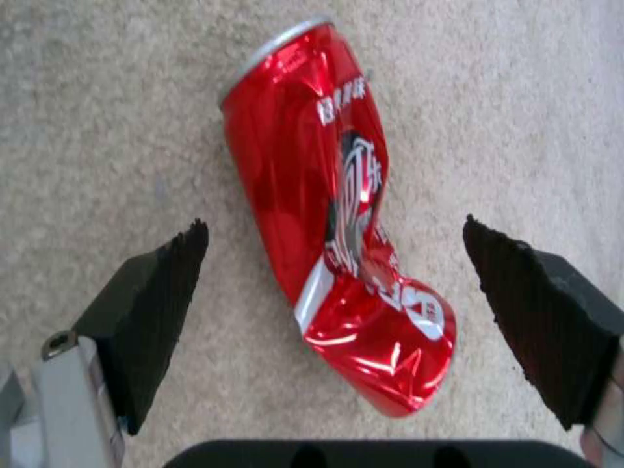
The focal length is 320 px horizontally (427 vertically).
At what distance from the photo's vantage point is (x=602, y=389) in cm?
7.3

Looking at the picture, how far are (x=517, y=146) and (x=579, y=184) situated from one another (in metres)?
0.17

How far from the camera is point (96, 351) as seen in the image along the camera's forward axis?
0.07 metres

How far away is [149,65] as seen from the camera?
0.13m

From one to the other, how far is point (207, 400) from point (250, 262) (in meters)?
0.05

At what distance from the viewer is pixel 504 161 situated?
280 millimetres

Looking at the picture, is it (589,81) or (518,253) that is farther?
(589,81)

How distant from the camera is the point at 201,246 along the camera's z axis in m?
0.12

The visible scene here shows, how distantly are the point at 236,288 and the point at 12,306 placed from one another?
0.243ft

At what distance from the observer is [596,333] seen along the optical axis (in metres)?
0.07

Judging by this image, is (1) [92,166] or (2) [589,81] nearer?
(1) [92,166]

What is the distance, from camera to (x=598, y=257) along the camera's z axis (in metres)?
0.42

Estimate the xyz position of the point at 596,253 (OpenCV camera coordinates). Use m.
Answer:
(0.368, 0.021, 0.412)

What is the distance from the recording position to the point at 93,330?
69 millimetres

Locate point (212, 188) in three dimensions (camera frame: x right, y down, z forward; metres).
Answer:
(-0.045, -0.015, 0.139)

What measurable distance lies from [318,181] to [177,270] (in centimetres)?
5.3

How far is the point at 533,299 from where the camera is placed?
0.294 feet

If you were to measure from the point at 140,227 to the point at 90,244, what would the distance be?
0.02 metres

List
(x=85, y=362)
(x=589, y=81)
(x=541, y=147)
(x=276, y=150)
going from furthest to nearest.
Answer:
(x=589, y=81) → (x=541, y=147) → (x=276, y=150) → (x=85, y=362)

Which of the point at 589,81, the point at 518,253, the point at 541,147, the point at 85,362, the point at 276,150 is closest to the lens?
the point at 85,362

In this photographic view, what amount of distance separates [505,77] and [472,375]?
205 mm

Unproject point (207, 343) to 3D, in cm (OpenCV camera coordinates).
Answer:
(-4.5, 3.5, 13.3)

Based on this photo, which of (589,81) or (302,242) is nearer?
(302,242)
